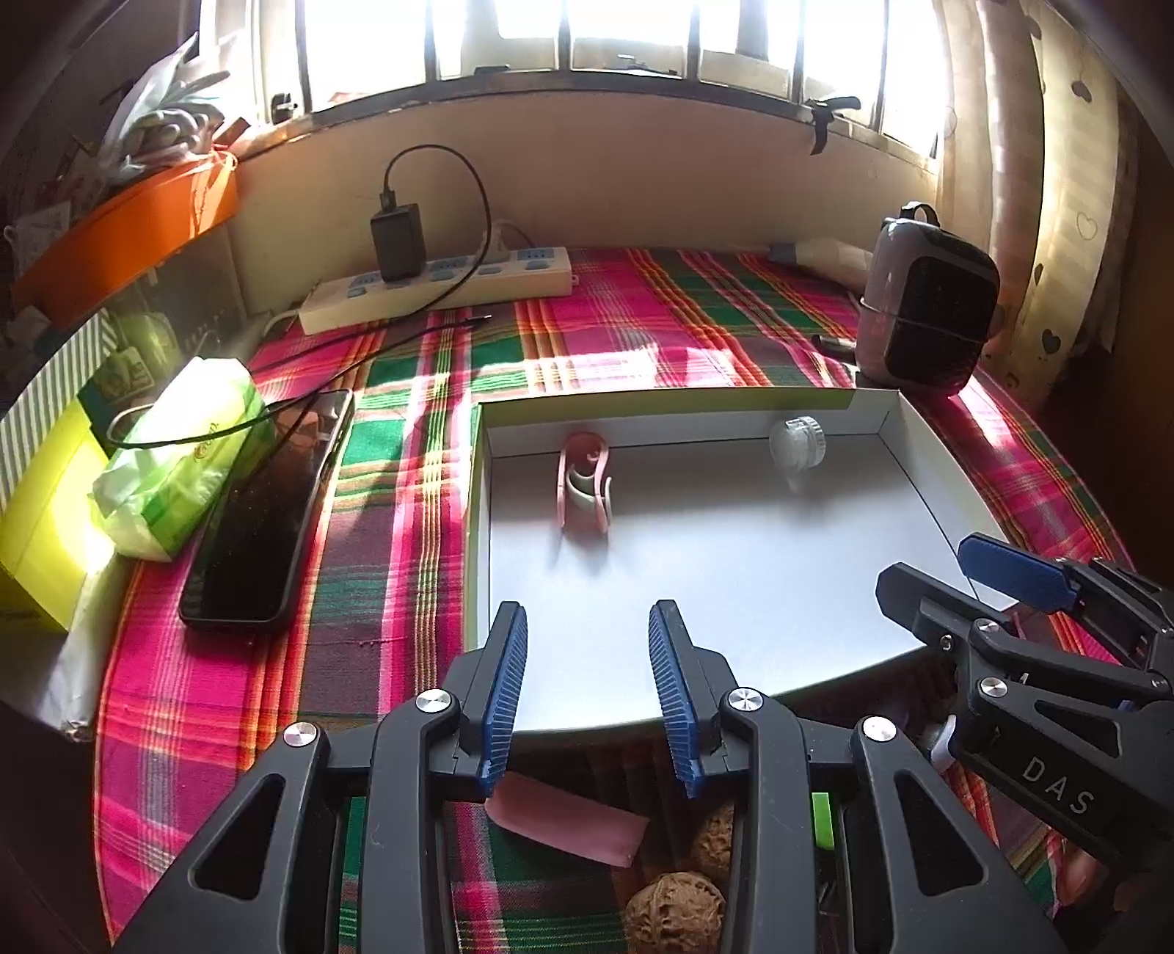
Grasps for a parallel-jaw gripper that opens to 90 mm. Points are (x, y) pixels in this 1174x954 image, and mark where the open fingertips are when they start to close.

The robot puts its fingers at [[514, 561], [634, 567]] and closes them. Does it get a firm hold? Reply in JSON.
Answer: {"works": false, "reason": "misses"}

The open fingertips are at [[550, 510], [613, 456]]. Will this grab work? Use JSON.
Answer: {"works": false, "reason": "blocked"}

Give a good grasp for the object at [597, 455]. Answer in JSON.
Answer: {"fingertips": [[536, 490], [629, 490]]}

